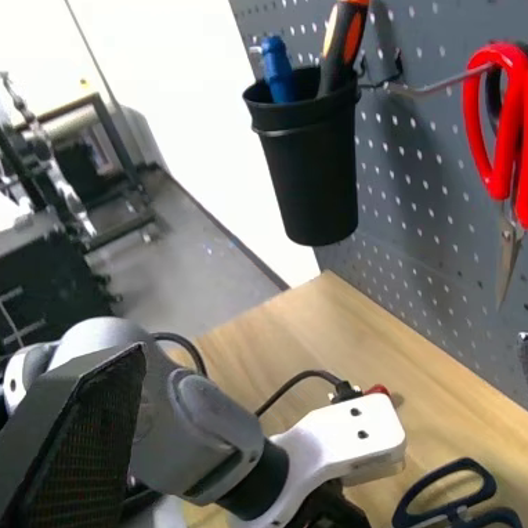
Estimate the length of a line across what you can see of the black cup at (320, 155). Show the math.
Real span ≈ 12.6 cm
Endpoints: (294, 72), (346, 237)
Span in the image = √((346 - 294)² + (237 - 72)²) = 173 px
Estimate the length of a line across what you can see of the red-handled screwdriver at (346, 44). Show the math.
Real span ≈ 2.2 cm
Endpoints: (326, 40), (358, 47)
Span in the image = √((358 - 326)² + (47 - 40)²) = 33 px
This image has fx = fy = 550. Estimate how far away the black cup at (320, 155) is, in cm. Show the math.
Depth = focal length × real span / span in the image = 550 × 12.6 / 173 = 40.1 cm
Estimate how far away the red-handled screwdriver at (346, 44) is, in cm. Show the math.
Depth = focal length × real span / span in the image = 550 × 2.2 / 33 = 36.7 cm
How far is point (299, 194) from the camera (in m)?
0.406
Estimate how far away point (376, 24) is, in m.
0.370
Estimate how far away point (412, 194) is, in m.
0.444
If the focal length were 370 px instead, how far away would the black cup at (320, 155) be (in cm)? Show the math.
Depth = focal length × real span / span in the image = 370 × 12.6 / 173 = 26.9 cm
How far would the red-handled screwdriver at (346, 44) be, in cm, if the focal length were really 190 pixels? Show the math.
Depth = focal length × real span / span in the image = 190 × 2.2 / 33 = 12.7 cm
